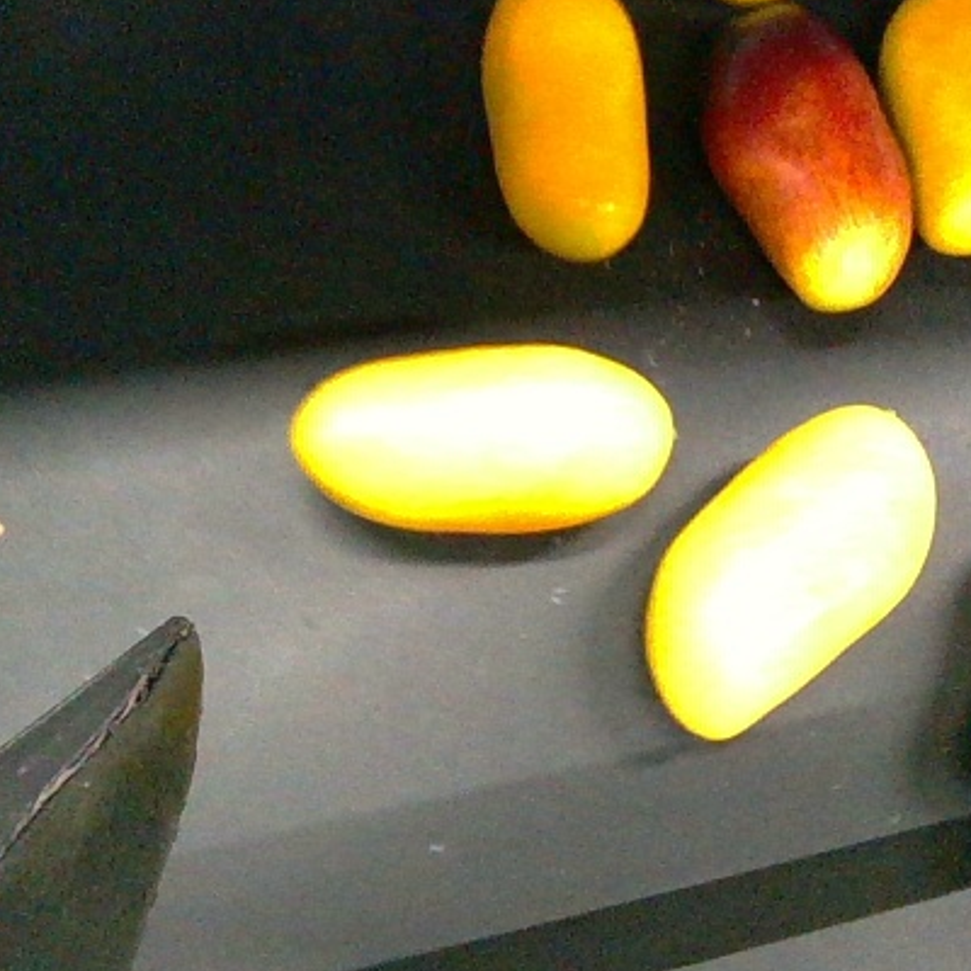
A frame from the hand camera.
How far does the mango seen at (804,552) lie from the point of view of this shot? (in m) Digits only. 0.29
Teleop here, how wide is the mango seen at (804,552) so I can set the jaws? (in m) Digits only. 0.06
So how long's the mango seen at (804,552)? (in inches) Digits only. 4
